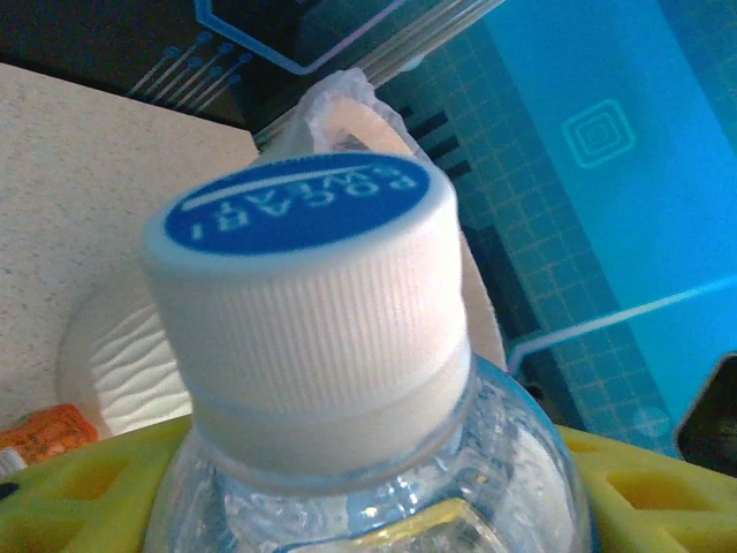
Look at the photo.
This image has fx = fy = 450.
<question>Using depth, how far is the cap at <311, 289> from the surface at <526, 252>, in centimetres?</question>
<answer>67.1 centimetres</answer>
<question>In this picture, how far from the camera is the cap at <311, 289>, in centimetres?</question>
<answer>4.7 centimetres</answer>
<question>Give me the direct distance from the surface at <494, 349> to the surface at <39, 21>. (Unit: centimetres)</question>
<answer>51.7 centimetres</answer>
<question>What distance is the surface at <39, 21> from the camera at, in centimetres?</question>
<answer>41.8 centimetres</answer>
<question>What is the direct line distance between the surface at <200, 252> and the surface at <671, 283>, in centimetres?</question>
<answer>69.3 centimetres</answer>
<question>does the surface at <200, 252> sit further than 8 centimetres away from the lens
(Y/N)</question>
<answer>N</answer>
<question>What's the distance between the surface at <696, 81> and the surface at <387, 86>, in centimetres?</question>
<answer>42.3 centimetres</answer>
